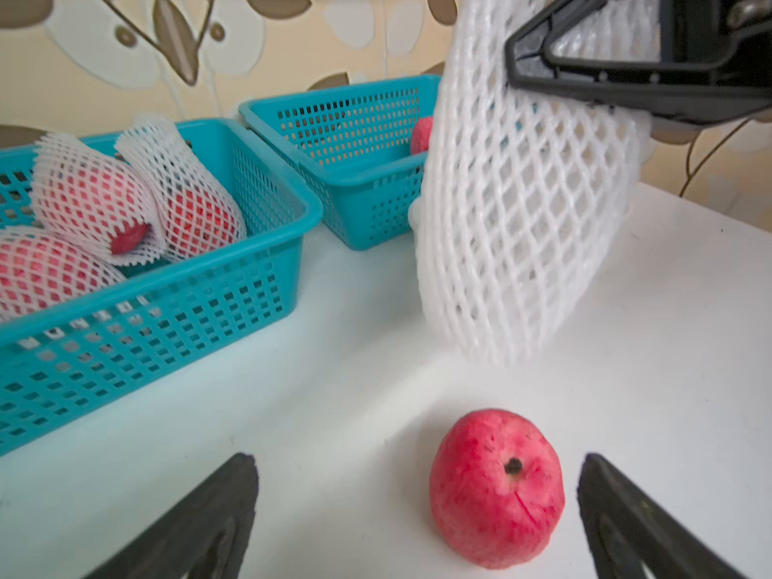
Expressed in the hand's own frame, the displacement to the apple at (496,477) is 1.5 inches right, 2.5 inches down and 1.5 inches forward.
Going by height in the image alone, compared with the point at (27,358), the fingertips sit lower.
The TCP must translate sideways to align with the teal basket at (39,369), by 8.6 inches left.
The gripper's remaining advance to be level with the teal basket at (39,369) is 3.3 inches.
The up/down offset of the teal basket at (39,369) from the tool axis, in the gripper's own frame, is 1.5 inches down.
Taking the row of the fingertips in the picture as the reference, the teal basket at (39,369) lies above it.
